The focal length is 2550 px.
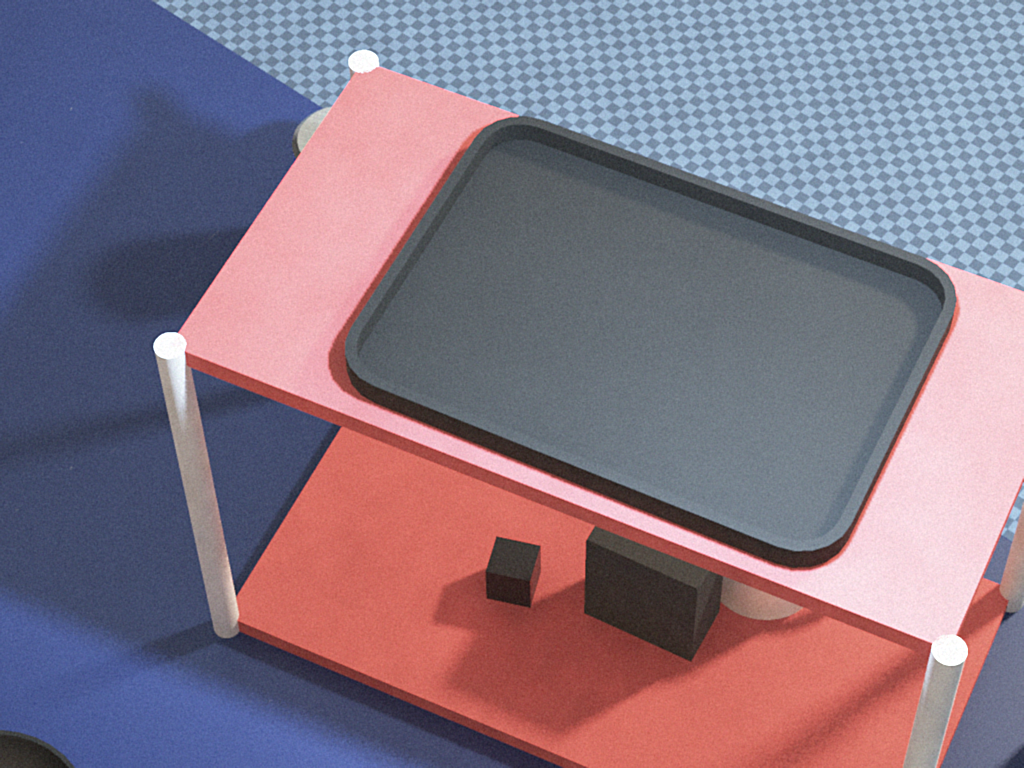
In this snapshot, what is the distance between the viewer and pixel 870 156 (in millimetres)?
3028

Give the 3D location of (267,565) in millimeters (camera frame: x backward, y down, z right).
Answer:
(-1655, 118, -159)

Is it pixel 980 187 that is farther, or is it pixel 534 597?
pixel 980 187

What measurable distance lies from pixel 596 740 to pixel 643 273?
32.6 cm

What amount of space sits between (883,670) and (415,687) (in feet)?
0.966

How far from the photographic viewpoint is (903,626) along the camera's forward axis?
4.227 ft

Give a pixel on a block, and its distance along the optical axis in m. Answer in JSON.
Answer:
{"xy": [513, 571], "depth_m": 1.611}

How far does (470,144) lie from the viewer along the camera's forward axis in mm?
1455

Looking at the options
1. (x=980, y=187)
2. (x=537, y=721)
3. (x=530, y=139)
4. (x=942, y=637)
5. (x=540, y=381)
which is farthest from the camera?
(x=980, y=187)

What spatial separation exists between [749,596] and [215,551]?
1.102ft

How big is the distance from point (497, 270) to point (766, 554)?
0.764ft

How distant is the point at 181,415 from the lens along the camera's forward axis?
4.710ft

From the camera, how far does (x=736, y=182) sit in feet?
9.866

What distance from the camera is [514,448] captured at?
1.342m

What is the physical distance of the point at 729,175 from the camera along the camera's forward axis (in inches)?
118.65

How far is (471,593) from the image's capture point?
164.1 cm

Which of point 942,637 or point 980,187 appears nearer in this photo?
point 942,637

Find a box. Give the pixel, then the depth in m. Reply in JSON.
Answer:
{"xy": [649, 593], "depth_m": 1.570}

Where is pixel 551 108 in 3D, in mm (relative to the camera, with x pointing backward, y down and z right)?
(-3078, -332, 48)
